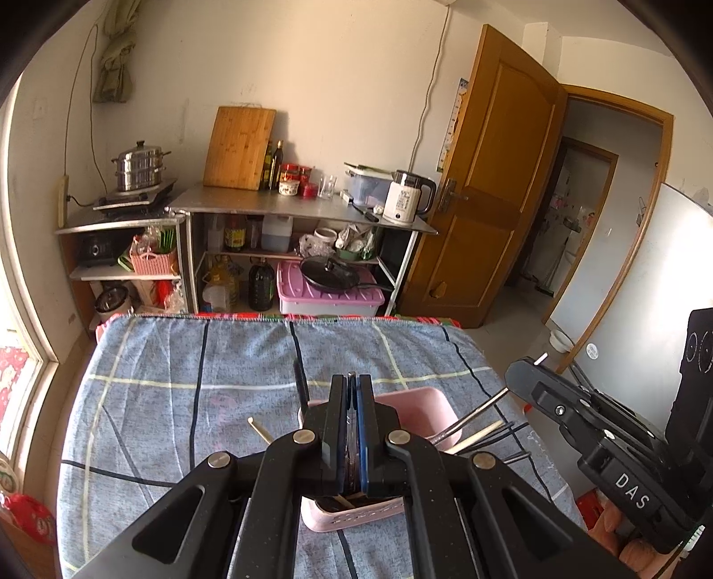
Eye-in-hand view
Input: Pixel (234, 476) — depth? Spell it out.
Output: Six centimetres.
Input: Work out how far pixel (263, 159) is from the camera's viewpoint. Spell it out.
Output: One hundred sixteen centimetres.
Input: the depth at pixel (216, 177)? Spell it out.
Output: One hundred fifteen centimetres.
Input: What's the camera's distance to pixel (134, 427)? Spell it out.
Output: Twenty-six centimetres.
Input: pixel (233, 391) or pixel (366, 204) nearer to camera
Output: Pixel (233, 391).
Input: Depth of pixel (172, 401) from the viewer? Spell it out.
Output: Thirty-one centimetres.
